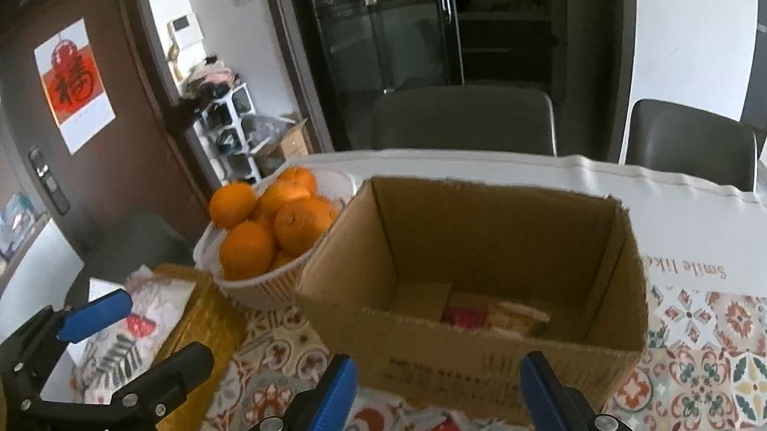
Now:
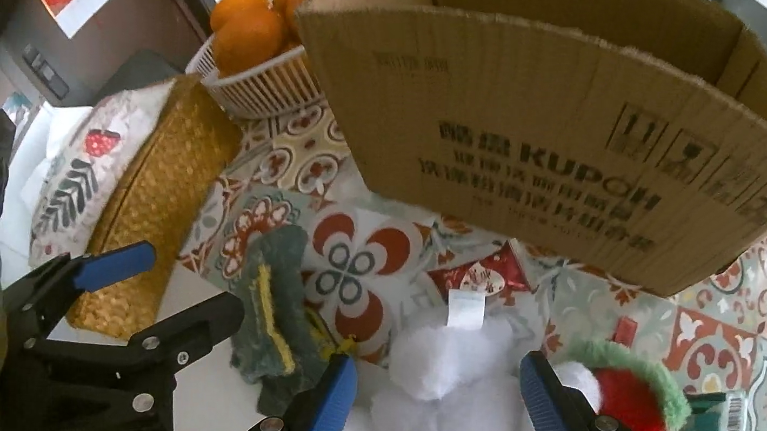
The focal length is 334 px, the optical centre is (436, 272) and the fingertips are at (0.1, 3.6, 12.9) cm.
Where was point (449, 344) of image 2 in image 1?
out of view
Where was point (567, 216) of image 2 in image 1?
[480, 399]
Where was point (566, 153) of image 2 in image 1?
[464, 373]
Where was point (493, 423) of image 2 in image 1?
out of view
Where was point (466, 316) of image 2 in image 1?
out of view
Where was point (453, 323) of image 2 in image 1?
out of view
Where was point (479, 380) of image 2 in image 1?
out of view
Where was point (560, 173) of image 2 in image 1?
[465, 380]
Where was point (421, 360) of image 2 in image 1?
out of view
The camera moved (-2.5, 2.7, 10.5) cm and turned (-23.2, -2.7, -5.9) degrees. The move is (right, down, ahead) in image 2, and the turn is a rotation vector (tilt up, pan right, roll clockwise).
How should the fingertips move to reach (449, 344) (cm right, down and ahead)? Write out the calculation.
Match in image 1: out of view, so can't triangulate
Depth by eye ≈ 14.0 cm
Right of the camera = (x - centre x) * depth / focal length = (449 - 436) * 14.0 / 334 = 0.5 cm
Down from the camera = (y - centre y) * depth / focal length = (344 - 272) * 14.0 / 334 = 3.0 cm
Offset = (right, down, depth) - fingertips = (0.5, 3.0, 14.0) - (0.1, 3.6, 12.9) = (0.4, -0.6, 1.1) cm
Between the fingers? maybe
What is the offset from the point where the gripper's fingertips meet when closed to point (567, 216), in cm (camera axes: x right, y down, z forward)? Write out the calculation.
Match in image 1: (480, 399)
Lens distortion: small
Corrected for the turn = (480, 399) rotated by (23.2, 2.7, 5.9) degrees = (487, 263)
Shift in x = 487 - 567 = -80 px
Pixels from centre = 487 - 436 = 51 px
Depth = (focal length * move right - pixels from centre * move ahead) / shift = (334 * (-2.5) - 51 * 10.5) / (-80) = (-835 - 535.5) / (-80) = -1370.5 / (-80) = 17.1 cm
Right of the camera ≈ 7.2 cm
Down from the camera ≈ -3.1 cm
Offset = (right, down, depth) - fingertips = (7.2, -3.1, 17.1) - (0.1, 3.6, 12.9) = (7.1, -6.7, 4.2) cm
Between the fingers? no
